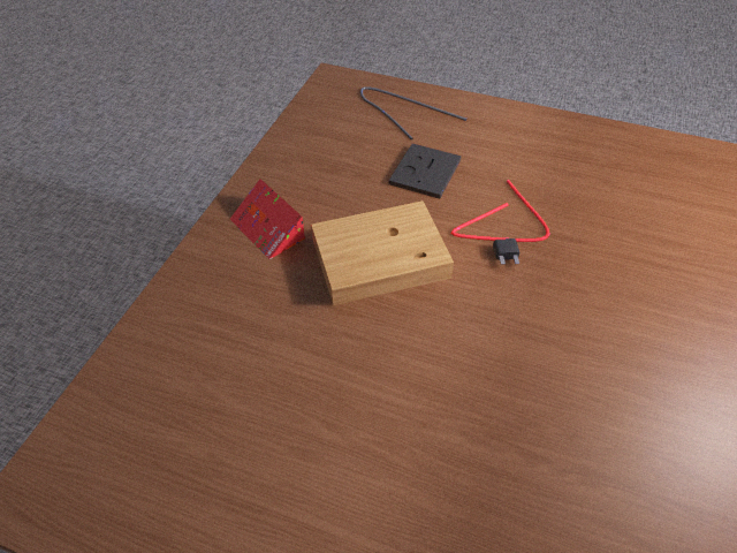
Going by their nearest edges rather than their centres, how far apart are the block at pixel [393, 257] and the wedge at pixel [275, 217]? 1.4 centimetres
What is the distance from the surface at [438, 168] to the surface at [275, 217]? 30.8 centimetres
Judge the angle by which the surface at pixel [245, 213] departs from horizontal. 36°
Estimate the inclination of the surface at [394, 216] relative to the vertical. 90°
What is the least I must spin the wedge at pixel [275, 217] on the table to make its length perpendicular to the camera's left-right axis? 39°
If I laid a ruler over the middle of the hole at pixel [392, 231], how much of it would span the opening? 2.0 centimetres
